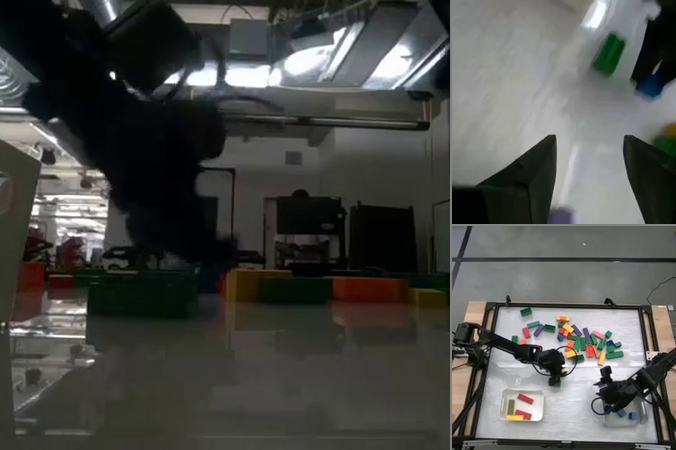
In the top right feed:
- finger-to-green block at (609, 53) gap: 0.216 meters
